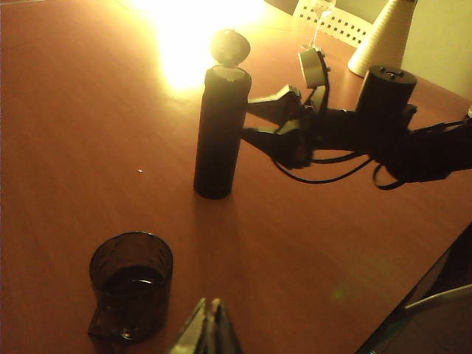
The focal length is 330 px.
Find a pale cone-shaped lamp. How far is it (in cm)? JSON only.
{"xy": [382, 48], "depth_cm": 102.3}
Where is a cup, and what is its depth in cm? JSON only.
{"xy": [130, 269], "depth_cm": 38.5}
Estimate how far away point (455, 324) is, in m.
1.373
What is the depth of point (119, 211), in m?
0.502
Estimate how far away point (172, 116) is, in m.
0.725
